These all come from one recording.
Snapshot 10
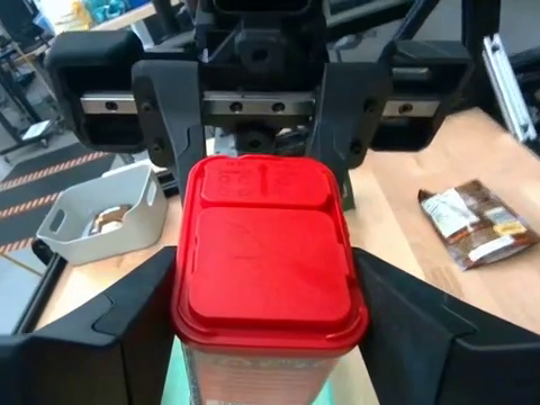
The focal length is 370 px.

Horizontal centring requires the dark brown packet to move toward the left.
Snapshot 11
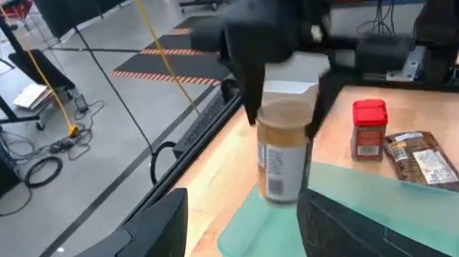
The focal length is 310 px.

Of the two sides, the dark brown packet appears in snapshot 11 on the right.
